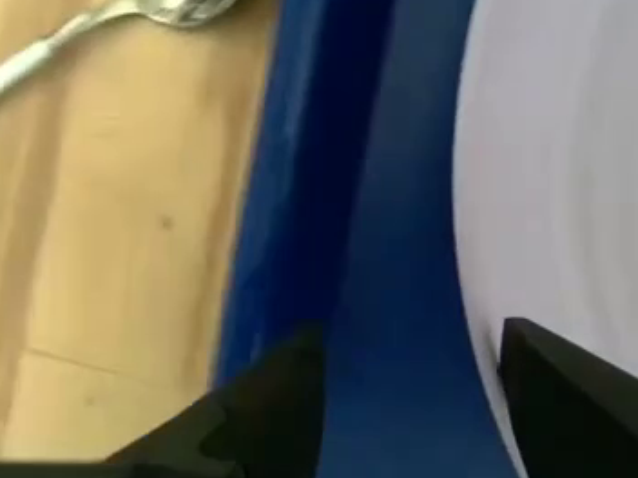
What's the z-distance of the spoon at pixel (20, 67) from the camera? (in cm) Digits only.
15.9
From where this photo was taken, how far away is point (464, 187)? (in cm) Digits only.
11.8
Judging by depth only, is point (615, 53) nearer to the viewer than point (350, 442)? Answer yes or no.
Yes
